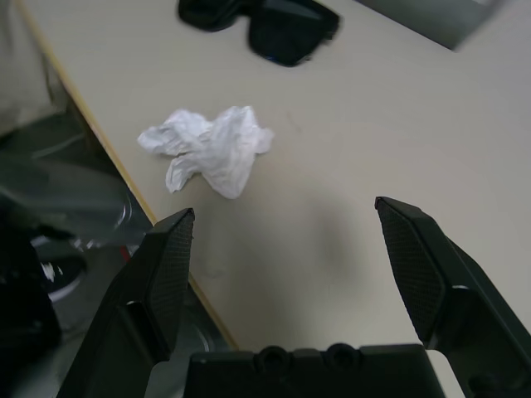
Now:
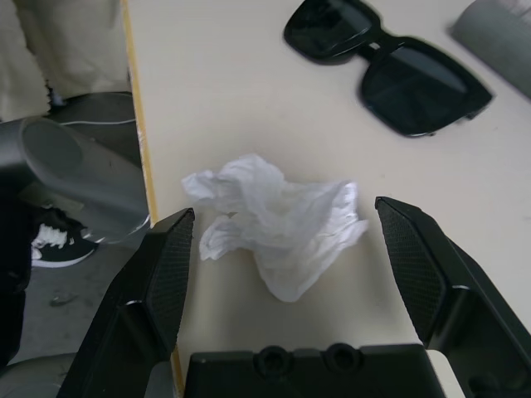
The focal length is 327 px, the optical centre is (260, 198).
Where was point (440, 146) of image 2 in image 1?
[317, 66]
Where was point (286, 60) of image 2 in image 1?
[185, 37]
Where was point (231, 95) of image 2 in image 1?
[151, 78]
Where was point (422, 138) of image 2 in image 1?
[303, 64]
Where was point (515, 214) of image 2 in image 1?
[378, 96]
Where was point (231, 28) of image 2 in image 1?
[132, 24]
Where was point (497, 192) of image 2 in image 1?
[364, 86]
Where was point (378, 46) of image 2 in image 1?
[251, 3]
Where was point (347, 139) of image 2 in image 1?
[248, 82]
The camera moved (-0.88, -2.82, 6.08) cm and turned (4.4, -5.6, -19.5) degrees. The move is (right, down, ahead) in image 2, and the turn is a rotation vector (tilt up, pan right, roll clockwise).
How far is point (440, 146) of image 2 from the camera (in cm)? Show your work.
In image 1: (317, 66)
Lens distortion: small
Without the rotation = (317, 66) rotated by (-4.4, 5.6, 19.5) degrees = (385, 122)
Parallax in x = 385 − 440 = -55 px
Pixels from centre = 385 − 260 = 125 px
Depth = (focal length × move right − pixels from centre × move ahead) ÷ parallax = (327 × (-0.88) − 125 × 6.08) ÷ (-55) = (-287.76 − 760) ÷ (-55) = -1047.76 ÷ (-55) = 19.1 cm
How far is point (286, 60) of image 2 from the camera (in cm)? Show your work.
In image 1: (185, 37)
Lens distortion: small
Without the rotation = (185, 37) rotated by (-4.4, 5.6, 19.5) degrees = (270, 58)
Parallax in x = 270 − 286 = -16 px
Pixels from centre = 270 − 260 = 10 px
Depth = (focal length × move right − pixels from centre × move ahead) ÷ parallax = (327 × (-0.88) − 10 × 6.08) ÷ (-16) = (-287.76 − 60.8) ÷ (-16) = -348.56 ÷ (-16) = 21.8 cm
